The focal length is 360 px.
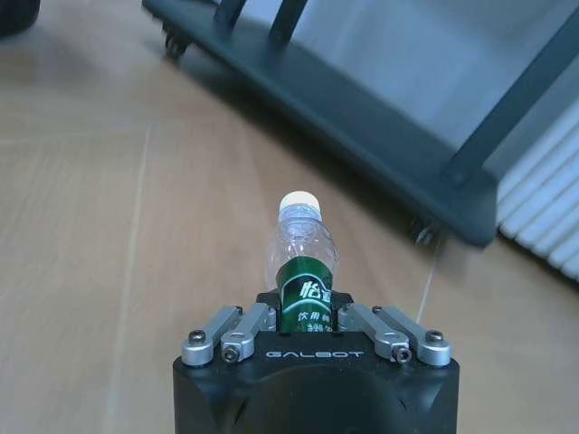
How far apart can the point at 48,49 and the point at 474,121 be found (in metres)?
0.835

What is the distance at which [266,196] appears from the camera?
44.7cm

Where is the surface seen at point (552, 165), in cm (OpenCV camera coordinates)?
(49.7, -10.1, 65.1)

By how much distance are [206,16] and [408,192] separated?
1.650ft

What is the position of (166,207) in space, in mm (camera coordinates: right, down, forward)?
(-116, -12, 346)

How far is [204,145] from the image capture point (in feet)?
1.546

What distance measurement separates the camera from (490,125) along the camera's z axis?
521 millimetres

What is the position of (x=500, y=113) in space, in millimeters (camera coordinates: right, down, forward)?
(316, -156, 513)

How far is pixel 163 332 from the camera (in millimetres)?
247

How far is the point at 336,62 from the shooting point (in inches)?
36.39

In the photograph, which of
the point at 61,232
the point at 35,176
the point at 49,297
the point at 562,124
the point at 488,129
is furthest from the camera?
the point at 562,124

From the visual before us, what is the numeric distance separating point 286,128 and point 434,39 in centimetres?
44.7

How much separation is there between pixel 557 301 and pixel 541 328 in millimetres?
158

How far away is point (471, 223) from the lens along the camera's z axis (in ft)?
1.504

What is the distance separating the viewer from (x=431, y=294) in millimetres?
451

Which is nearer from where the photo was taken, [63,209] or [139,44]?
[63,209]

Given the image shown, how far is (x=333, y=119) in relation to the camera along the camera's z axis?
533mm

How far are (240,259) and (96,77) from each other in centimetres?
34.4

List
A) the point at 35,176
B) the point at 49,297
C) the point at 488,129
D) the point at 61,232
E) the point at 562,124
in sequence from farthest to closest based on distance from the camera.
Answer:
the point at 562,124 → the point at 488,129 → the point at 35,176 → the point at 61,232 → the point at 49,297

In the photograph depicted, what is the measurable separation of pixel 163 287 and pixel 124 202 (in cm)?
10.0

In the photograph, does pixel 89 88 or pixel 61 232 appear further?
pixel 89 88

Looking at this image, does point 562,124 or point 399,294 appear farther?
point 562,124

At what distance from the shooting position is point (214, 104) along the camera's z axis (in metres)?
0.590
